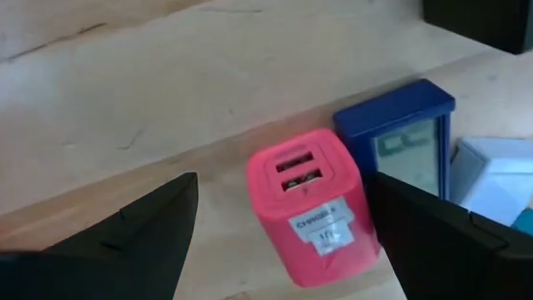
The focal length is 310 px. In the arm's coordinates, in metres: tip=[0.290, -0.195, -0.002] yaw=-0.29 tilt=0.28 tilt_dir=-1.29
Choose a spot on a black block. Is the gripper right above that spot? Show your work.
Black block: pixel (495, 0)
Spot straight below the gripper: (285, 183)
Error right in the image ≈ 0.039 m
Error up in the image ≈ 0.063 m
Image right, in the arm's axes = (cos(yaw), sin(yaw)) = (cos(-0.29), sin(-0.29)) = (0.958, -0.286)
Image up, in the arm's axes = (-sin(yaw), cos(yaw)) = (0.286, 0.958)
Move = error right × image right + error up × image up = 0.039 × (0.958, -0.286) + 0.063 × (0.286, 0.958) = (0.055, 0.049) m
Goal = tip + move = (0.290, -0.195) + (0.055, 0.049) = (0.345, -0.146) m
Length of the move = √(0.055² + 0.049²) = 0.074 m
Lined up (within 0.02 m)? 0.074 ≥ 0.02, so no
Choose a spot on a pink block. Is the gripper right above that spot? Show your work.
Pink block: pixel (312, 208)
Spot straight below the gripper: (285, 183)
Error right in the image ≈ 0.000 m
Error up in the image ≈ 0.013 m (measured in the arm's xy plane; from this camera angle, the point appears below the landing spot)
Image right, in the arm's axes = (cos(yaw), sin(yaw)) = (cos(-0.29), sin(-0.29)) = (0.958, -0.286)
Image up, in the arm's axes = (-sin(yaw), cos(yaw)) = (0.286, 0.958)
Move = error right × image right + error up × image up = 0.000 × (0.958, -0.286) + 0.013 × (0.286, 0.958) = (0.004, 0.012) m
Goal = tip + move = (0.290, -0.195) + (0.004, 0.012) = (0.294, -0.183) m
Length of the move = √(0.004² + 0.012²) = 0.013 m
Lined up (within 0.02 m)? 0.013 < 0.02, so yes
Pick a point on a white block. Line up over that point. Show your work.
White block: pixel (499, 174)
Spot straight below the gripper: (285, 183)
Error right in the image ≈ 0.078 m
Error up in the image ≈ 0.000 m
Image right, in the arm's axes = (cos(yaw), sin(yaw)) = (cos(-0.29), sin(-0.29)) = (0.958, -0.286)
Image up, in the arm's axes = (-sin(yaw), cos(yaw)) = (0.286, 0.958)
Move = error right × image right + error up × image up = 0.078 × (0.958, -0.286) + 0.000 × (0.286, 0.958) = (0.075, -0.022) m
Goal = tip + move = (0.290, -0.195) + (0.075, -0.022) = (0.365, -0.217) m
Length of the move = √(0.075² + (-0.022)²) = 0.078 m
Lined up already (within 0.02 m)? 0.078 ≥ 0.02, so no
